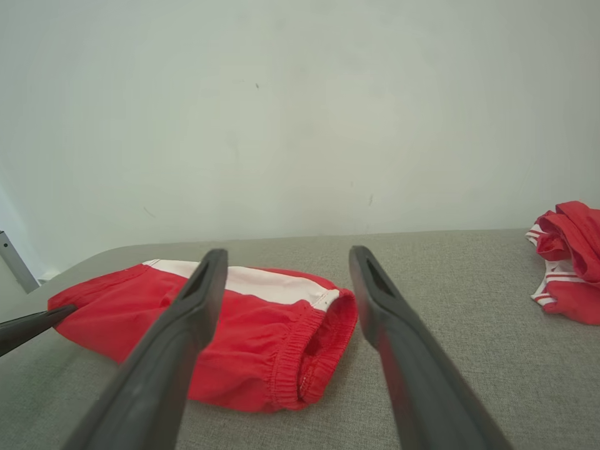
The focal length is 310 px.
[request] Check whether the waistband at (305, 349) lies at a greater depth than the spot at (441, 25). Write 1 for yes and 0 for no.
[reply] 0
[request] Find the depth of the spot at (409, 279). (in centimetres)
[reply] 32.0 cm
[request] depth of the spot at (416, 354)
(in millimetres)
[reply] 68 mm
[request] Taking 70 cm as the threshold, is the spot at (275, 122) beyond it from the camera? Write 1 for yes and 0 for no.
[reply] 0
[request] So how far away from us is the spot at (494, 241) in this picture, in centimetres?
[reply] 36.3 cm
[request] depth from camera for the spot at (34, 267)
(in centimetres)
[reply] 100.6 cm
